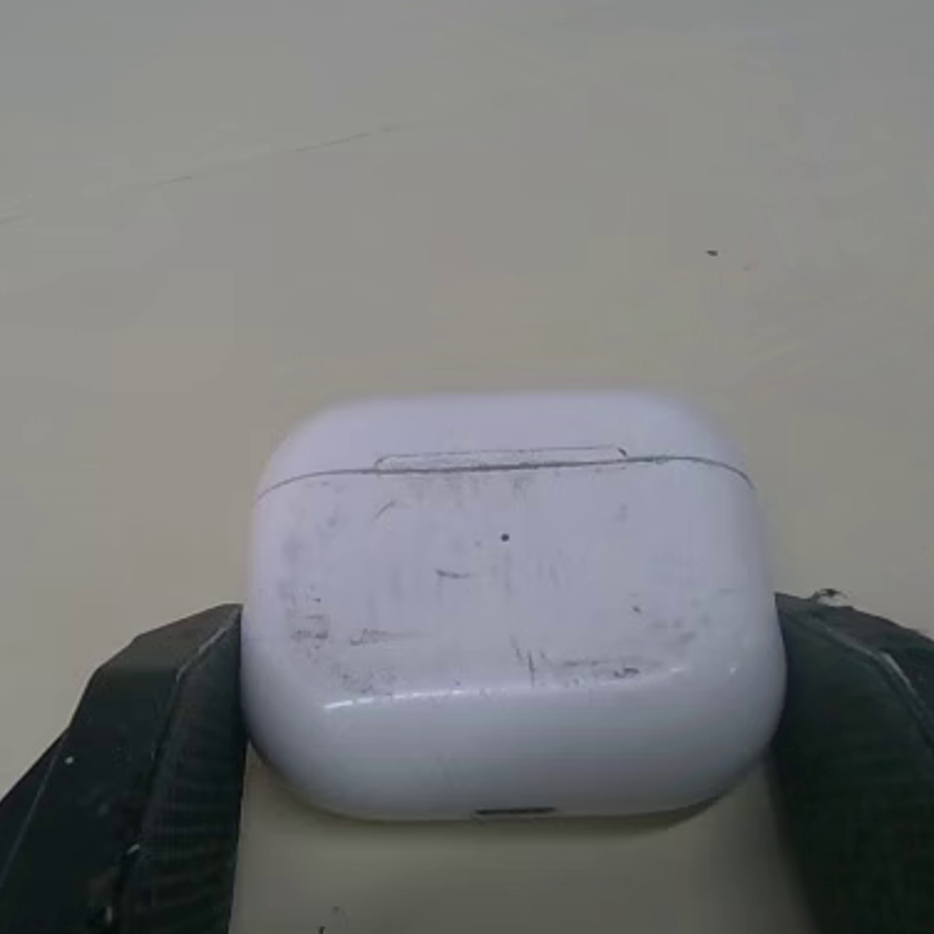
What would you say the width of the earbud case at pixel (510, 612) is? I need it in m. Approximately 0.049 m
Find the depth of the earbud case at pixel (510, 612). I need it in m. Approximately 0.087 m
